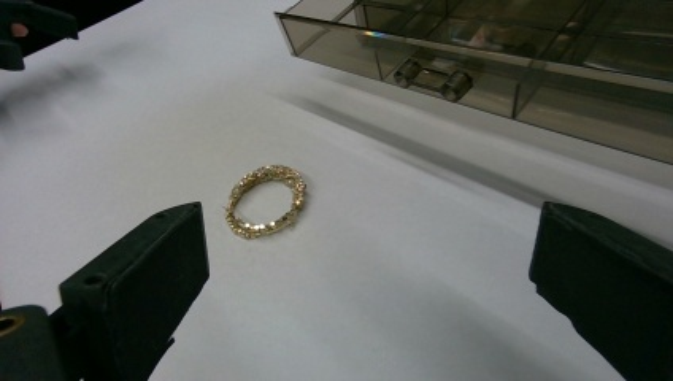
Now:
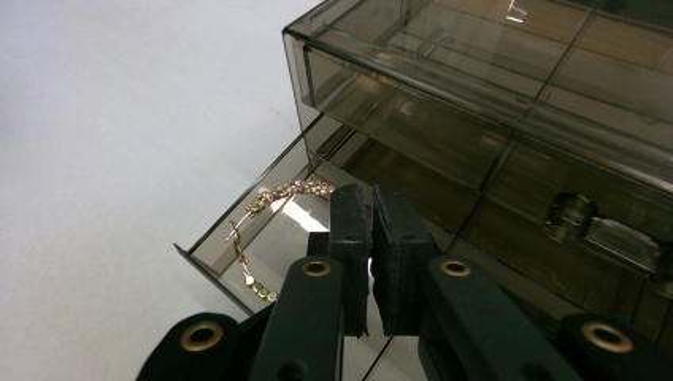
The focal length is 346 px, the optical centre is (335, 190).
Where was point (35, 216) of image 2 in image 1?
[177, 84]
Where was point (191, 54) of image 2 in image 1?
[273, 0]
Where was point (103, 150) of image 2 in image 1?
[217, 51]
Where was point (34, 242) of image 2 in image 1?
[177, 93]
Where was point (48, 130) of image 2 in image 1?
[180, 49]
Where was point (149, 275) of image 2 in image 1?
[250, 95]
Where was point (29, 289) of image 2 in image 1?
[177, 111]
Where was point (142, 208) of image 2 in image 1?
[243, 70]
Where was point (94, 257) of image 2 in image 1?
[214, 94]
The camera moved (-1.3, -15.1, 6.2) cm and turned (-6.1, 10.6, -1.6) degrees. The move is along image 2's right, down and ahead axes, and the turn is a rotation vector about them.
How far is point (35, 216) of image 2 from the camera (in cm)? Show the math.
In image 1: (177, 84)
Lens distortion: small
Corrected for the turn = (177, 84) rotated by (6.1, -10.6, 1.6) degrees = (86, 21)
Shift in y = 21 - 216 = -195 px
Pixels from centre = 21 - 190 = -169 px
Depth = (focal length * move down - pixels from centre * move ahead) / shift = (346 * (-15.1) - (-169) * 6.2) / (-195) = (-5224.6 - (-1047.8)) / (-195) = -4176.8 / (-195) = 21.4 cm
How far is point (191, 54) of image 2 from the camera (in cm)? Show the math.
In image 1: (273, 0)
Lens distortion: small
Corrected for the turn = (273, 0) rotated by (6.1, -10.6, 1.6) degrees = (203, -66)
Shift in y = -66 - 54 = -120 px
Pixels from centre = -66 - 190 = -256 px
Depth = (focal length * move down - pixels from centre * move ahead) / shift = (346 * (-15.1) - (-256) * 6.2) / (-120) = (-5224.6 - (-1587.2)) / (-120) = -3637.4 / (-120) = 30.3 cm
